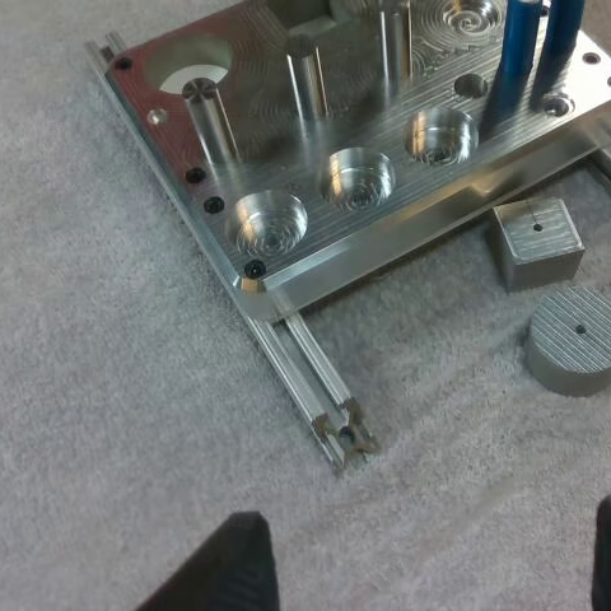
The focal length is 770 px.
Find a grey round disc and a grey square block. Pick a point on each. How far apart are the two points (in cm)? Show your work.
Grey round disc: pixel (578, 327), depth ≈ 38.7 cm
Grey square block: pixel (536, 242), depth ≈ 41.1 cm
Gap in the image plane ≈ 4.8 cm
Depth gap = 41.1 - 38.7 = 2.4 cm
Total distance = sqrt(gap in the image plane^2 + depth gap^2) = sqrt(4.8^2 + 2.4^2) = 5.4 cm
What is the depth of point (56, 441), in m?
0.394
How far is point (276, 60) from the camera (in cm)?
43.8
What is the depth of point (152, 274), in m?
0.440
